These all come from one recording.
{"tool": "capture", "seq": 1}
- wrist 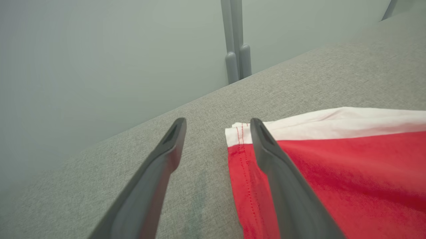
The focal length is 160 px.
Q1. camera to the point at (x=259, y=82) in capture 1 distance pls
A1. 22.5 centimeters.

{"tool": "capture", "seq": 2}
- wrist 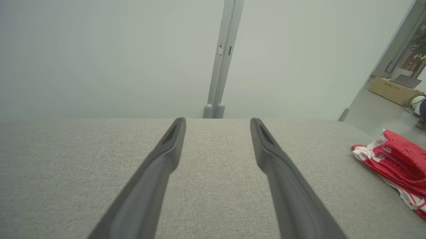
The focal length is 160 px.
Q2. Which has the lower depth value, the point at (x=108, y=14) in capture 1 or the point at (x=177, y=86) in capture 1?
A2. The point at (x=108, y=14) in capture 1.

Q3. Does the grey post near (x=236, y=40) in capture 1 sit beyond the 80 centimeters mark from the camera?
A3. No.

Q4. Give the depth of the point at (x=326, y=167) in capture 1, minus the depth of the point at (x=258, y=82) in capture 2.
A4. -63.0 centimeters.

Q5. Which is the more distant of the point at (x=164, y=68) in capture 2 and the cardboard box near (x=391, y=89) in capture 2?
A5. The cardboard box near (x=391, y=89) in capture 2.

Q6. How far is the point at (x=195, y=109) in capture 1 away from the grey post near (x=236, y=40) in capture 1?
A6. 39.9 centimeters.

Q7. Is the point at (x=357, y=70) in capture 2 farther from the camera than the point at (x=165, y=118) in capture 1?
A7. Yes.

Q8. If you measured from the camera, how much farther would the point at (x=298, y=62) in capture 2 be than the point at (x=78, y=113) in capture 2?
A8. 17.1 centimeters.

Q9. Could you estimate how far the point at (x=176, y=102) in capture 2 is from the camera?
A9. 67.3 centimeters.

